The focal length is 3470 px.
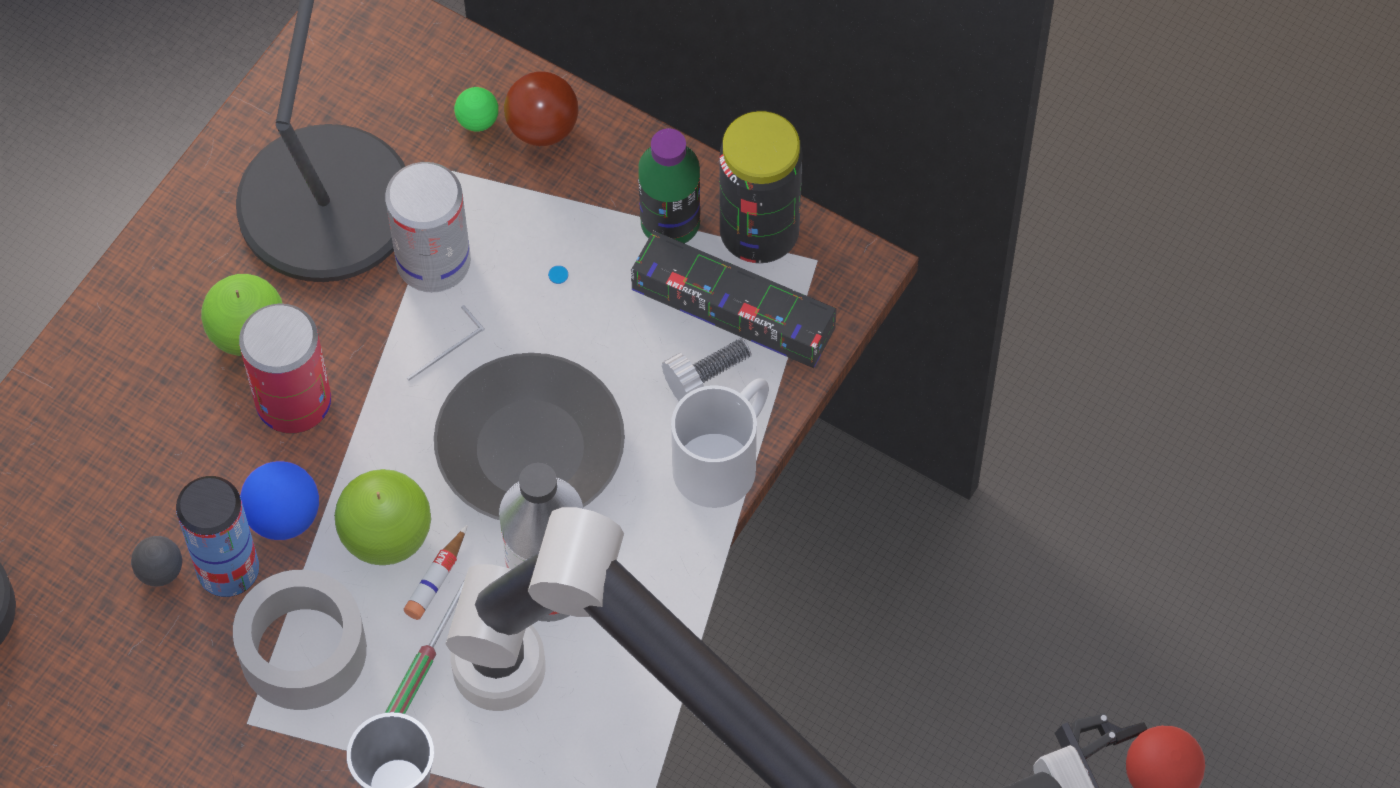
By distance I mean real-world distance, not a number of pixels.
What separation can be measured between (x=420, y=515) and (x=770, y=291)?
1.215 ft

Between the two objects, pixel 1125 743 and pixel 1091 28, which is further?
pixel 1091 28

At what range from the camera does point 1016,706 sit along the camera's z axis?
3.766m

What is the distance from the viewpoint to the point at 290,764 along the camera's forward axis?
2864mm

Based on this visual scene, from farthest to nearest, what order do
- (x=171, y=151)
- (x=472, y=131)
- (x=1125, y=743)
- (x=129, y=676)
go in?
(x=171, y=151), (x=1125, y=743), (x=472, y=131), (x=129, y=676)

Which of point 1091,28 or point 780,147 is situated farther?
point 1091,28

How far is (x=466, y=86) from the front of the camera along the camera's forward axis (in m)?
3.161

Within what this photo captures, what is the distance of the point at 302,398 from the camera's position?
9.667ft

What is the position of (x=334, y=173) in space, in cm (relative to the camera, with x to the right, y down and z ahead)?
(-32.6, -19.7, 309.9)

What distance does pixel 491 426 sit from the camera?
299.9cm

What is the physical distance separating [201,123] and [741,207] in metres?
1.290

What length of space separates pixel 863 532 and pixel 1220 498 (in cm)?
40.2

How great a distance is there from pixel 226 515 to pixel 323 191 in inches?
14.37

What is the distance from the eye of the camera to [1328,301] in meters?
3.991

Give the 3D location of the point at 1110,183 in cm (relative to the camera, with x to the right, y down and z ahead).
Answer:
(48.0, -24.6, 406.4)

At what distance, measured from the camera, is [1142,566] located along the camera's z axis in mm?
3841

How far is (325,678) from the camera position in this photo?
9.335 feet
